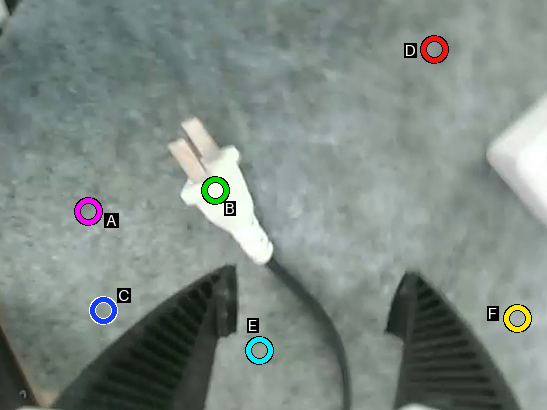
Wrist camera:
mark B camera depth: 13.6 centimetres
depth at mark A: 15.1 centimetres
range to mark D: 14.1 centimetres
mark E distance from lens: 17.1 centimetres
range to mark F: 17.2 centimetres
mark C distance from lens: 16.3 centimetres
